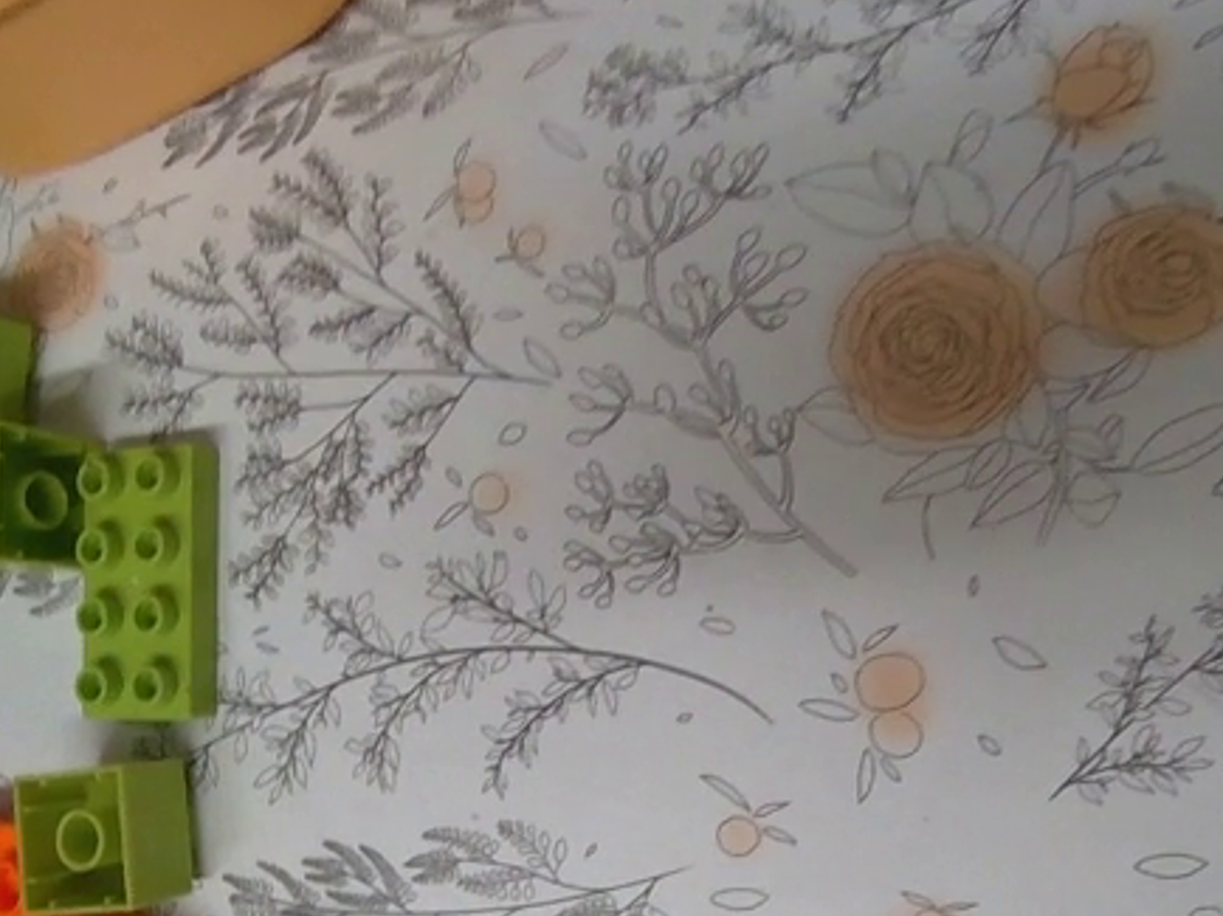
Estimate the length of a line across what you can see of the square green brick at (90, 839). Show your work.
True size ≈ 3.8 cm
Edge pixels: (18, 847), (189, 830)
Apparent size = sqrt((189 - 18)^2 + (847 - 830)^2) = 172 px
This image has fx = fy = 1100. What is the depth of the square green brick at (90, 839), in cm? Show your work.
Distance from the camera = focal length * true size / apparent size = 1100 * 3.8 / 172 = 24.3 cm
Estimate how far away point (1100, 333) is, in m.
0.201
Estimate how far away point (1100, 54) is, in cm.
20.2
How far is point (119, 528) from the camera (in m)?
0.255
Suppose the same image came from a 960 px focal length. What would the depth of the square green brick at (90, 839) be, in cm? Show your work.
Distance from the camera = focal length * true size / apparent size = 960 * 3.8 / 172 = 21.2 cm
